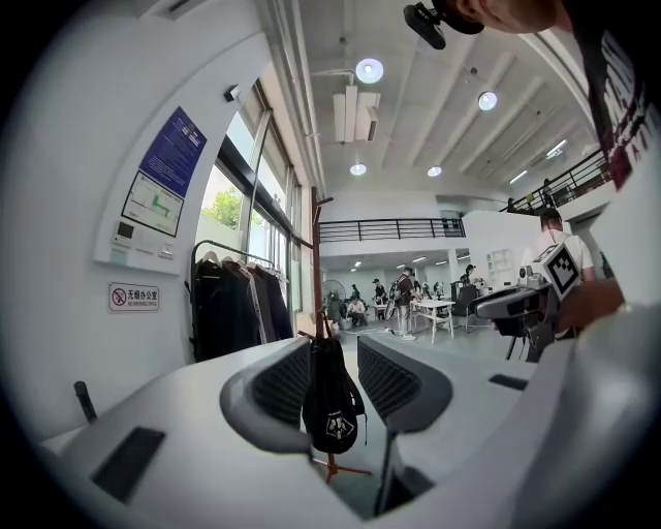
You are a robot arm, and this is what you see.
The range offset of the point at (350,304) beyond the rack pole at (316,269) is 4.05 m.
The range offset of the point at (372,224) beyond the bag at (332,397) is 5.09 m.
The range offset of the point at (375,120) beyond the point at (246,330) is 1.87 m.
In this photo, of the point at (443,279) and the point at (309,189), the more distant one is the point at (443,279).
